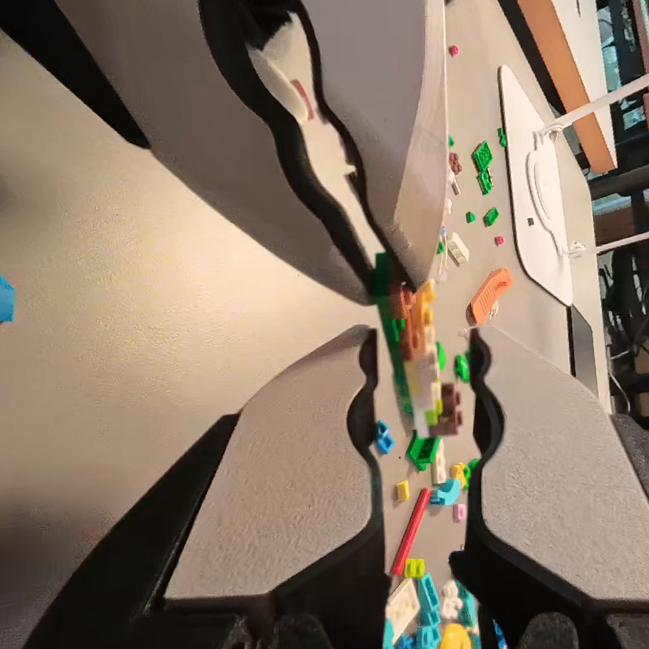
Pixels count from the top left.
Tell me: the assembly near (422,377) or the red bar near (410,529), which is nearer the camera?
the assembly

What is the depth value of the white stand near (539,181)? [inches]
approx. 19 in

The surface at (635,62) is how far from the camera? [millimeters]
approx. 1991 mm

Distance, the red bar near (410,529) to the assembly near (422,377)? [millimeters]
approx. 130 mm

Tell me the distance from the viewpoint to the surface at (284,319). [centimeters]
approx. 21 cm

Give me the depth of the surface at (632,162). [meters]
approx. 1.82 m

